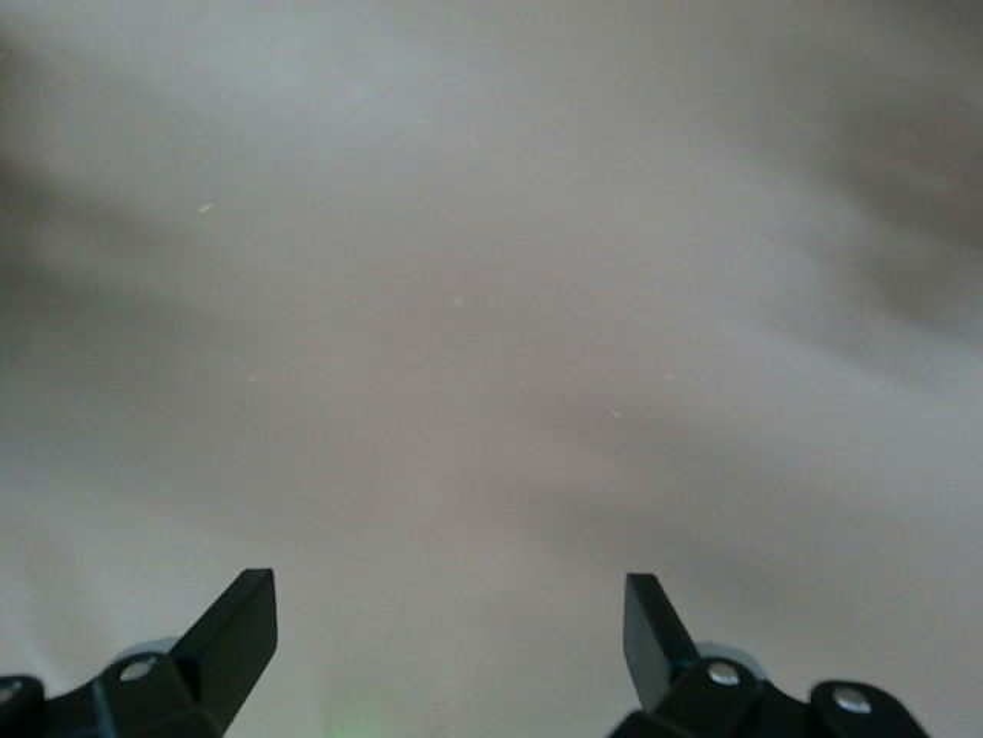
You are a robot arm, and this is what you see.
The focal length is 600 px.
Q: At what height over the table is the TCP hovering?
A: 357 mm
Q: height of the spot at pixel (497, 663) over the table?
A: 0 mm
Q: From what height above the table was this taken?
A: 501 mm
